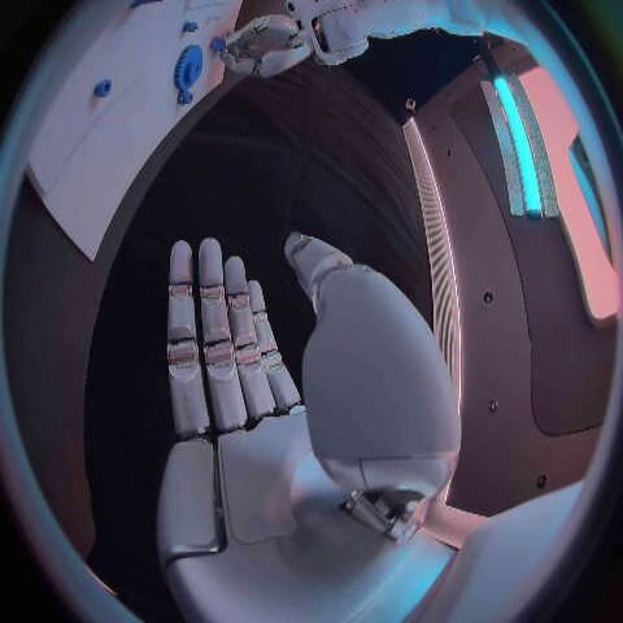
measured depth of point (391, 212) (meters) = 1.20
point (391, 212)–point (282, 173) distance (meters) = 0.90
point (414, 264) depth value (meters) = 1.26
point (423, 188) distance from viewpoint (meters) = 1.51
